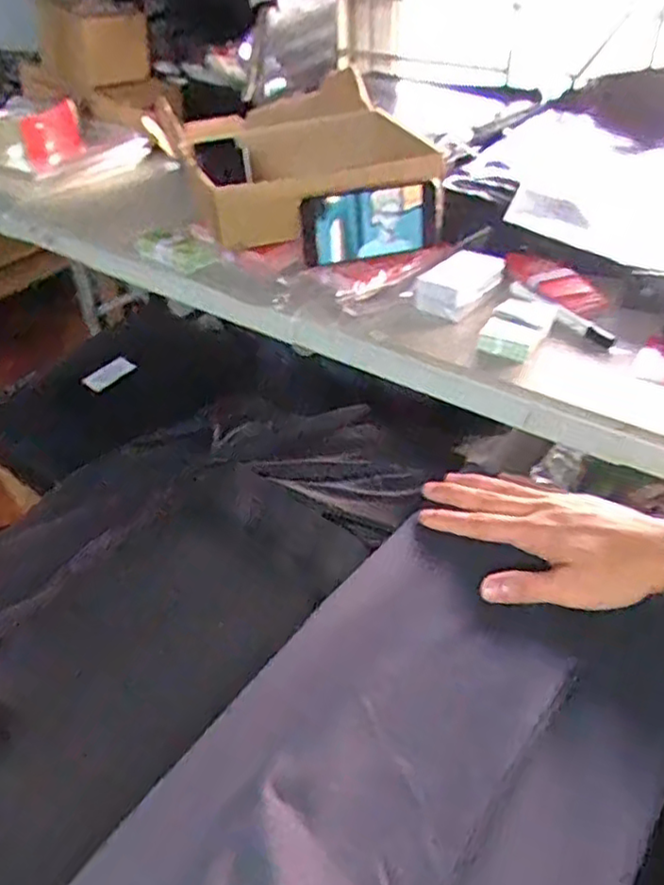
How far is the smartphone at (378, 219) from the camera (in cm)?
75.2
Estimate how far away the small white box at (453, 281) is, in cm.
73.1
